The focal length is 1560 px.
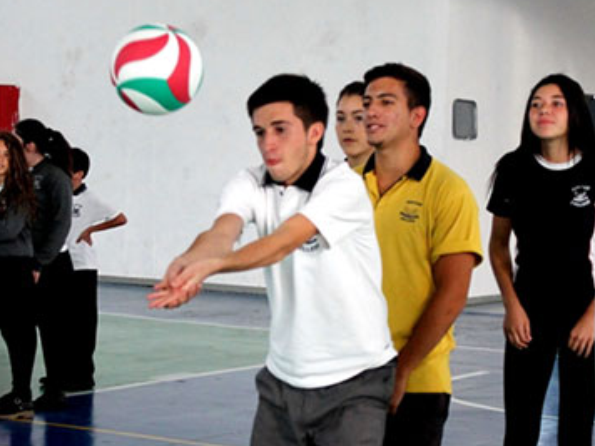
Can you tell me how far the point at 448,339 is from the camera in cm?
595

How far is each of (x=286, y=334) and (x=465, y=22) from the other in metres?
15.0

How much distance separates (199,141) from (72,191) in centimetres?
958

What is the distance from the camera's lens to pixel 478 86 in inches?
788

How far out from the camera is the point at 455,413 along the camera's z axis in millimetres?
11482

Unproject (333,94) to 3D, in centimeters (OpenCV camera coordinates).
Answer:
(45, -162, 1971)

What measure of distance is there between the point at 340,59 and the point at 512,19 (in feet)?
7.81

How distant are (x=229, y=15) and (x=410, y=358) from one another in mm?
15674

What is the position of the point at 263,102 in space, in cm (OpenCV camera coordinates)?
(-11, -40, 514)

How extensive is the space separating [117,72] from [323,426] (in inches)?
155

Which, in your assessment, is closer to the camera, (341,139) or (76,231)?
(341,139)

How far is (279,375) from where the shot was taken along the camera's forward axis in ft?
16.9

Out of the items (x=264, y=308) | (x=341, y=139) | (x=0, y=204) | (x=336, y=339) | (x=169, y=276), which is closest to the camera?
(x=169, y=276)

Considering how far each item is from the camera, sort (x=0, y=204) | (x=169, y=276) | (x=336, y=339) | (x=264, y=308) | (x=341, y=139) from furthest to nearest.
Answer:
1. (x=264, y=308)
2. (x=0, y=204)
3. (x=341, y=139)
4. (x=336, y=339)
5. (x=169, y=276)

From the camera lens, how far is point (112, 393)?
12.0 m

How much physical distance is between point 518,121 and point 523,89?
0.42 meters

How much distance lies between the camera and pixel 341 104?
263 inches

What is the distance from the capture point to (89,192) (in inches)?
488

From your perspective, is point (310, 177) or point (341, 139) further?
point (341, 139)

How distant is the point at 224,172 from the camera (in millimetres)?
20887

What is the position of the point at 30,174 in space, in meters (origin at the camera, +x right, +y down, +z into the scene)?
(-1.89, -0.34, 11.07)

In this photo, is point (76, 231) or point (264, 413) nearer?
point (264, 413)

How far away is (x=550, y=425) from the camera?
1140 centimetres
